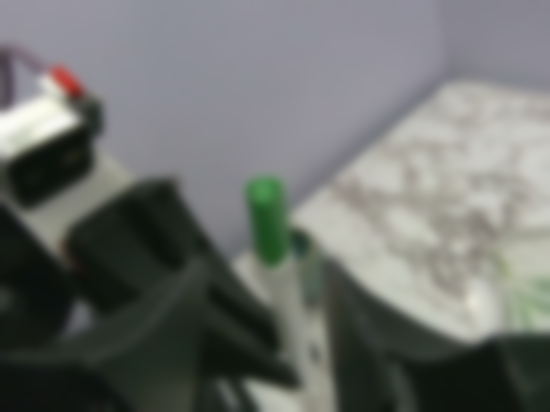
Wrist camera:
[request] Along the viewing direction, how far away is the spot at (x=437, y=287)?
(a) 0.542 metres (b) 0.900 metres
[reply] (a) 0.542 metres
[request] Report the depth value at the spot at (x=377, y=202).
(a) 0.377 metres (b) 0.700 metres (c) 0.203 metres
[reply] (b) 0.700 metres
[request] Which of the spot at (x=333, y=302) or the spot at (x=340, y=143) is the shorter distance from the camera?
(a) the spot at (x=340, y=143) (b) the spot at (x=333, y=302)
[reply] (b) the spot at (x=333, y=302)
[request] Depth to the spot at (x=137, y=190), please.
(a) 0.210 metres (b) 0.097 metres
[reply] (a) 0.210 metres
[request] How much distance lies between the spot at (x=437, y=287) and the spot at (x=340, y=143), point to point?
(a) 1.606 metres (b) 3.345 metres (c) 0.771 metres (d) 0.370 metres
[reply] (d) 0.370 metres
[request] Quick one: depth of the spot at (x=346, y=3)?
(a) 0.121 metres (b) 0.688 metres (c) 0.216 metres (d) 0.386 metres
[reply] (b) 0.688 metres
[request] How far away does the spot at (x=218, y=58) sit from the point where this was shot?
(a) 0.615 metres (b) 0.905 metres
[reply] (a) 0.615 metres
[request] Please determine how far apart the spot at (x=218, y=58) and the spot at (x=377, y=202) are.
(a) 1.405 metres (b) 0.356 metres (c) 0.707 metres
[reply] (b) 0.356 metres
